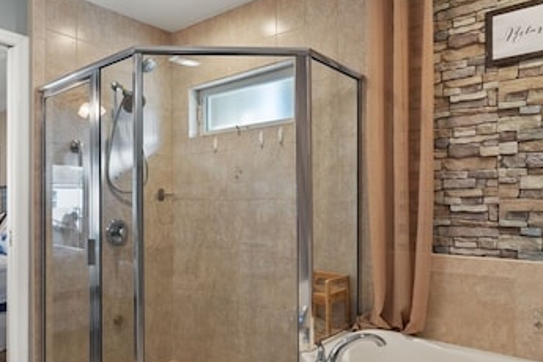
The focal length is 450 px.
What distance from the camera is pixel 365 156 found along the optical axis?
239 centimetres

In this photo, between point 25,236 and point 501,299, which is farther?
point 25,236

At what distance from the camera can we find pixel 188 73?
244cm

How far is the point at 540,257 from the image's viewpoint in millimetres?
1943

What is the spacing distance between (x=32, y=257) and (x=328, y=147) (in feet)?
5.78

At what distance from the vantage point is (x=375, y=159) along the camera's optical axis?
2.19 metres

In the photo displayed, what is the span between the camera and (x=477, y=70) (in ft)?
6.90

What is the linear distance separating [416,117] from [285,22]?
3.30 feet

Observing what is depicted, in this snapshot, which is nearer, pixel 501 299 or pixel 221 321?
pixel 501 299

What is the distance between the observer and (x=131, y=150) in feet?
6.86

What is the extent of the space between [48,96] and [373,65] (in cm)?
177

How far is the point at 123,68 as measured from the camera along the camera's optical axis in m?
2.14

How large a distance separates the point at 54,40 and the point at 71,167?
0.80 m

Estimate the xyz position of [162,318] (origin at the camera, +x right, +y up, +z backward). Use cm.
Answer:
(-59, -74, -231)

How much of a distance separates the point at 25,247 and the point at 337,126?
1.84 metres

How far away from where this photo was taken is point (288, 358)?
2.38 m

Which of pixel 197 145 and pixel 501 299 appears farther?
pixel 197 145

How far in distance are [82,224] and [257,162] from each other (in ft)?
3.29

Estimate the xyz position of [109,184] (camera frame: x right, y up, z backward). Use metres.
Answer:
(-0.82, -0.02, -2.17)

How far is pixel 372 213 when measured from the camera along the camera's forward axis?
218 centimetres

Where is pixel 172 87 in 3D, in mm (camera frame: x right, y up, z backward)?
(-555, 512, -2441)
